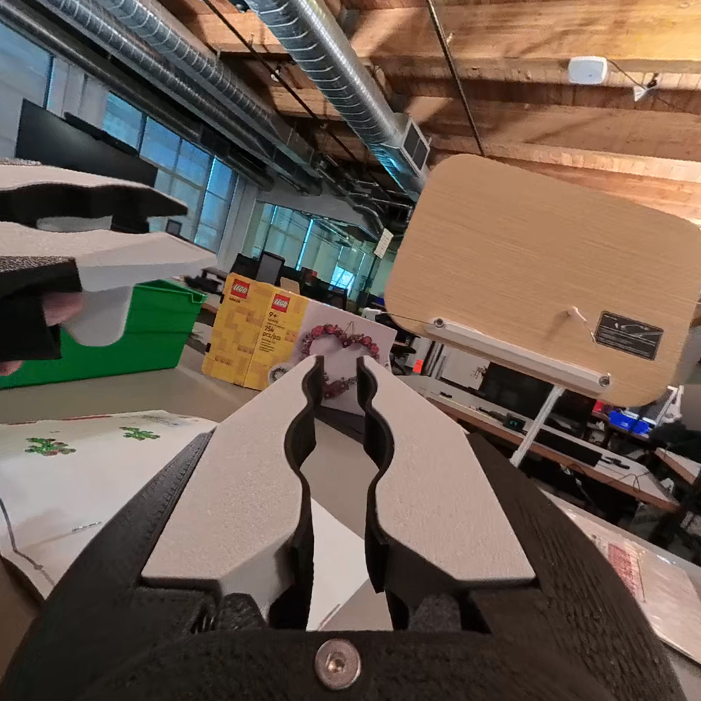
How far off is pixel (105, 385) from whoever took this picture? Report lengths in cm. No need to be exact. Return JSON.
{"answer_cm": 38}

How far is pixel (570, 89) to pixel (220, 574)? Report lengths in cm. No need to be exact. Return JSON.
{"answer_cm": 508}

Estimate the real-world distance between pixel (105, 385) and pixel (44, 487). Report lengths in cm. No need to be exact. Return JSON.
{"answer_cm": 21}

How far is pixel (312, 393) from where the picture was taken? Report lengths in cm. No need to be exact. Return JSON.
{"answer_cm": 12}

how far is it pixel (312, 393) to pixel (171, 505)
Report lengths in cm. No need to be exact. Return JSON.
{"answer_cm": 5}

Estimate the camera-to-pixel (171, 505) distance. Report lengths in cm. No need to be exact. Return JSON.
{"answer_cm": 7}

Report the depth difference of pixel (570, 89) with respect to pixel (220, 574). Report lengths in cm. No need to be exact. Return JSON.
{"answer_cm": 395}

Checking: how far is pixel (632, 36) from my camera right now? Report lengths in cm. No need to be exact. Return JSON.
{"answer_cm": 293}

